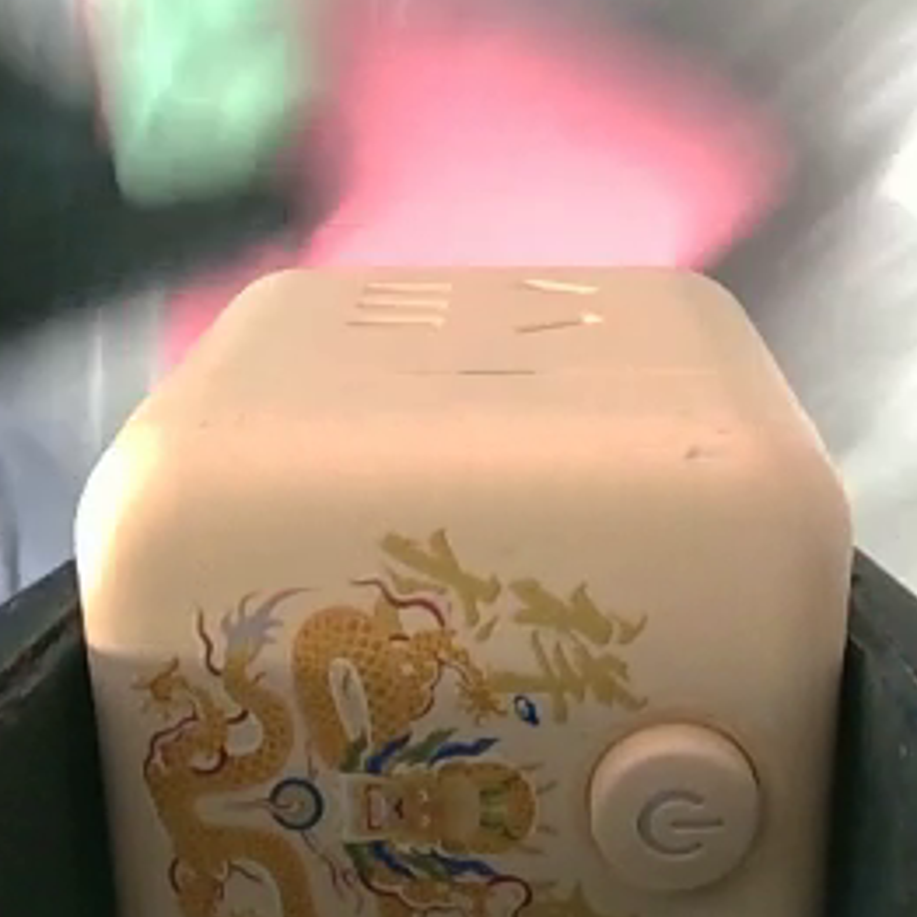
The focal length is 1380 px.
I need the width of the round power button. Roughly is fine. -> Something like 1 centimeter.
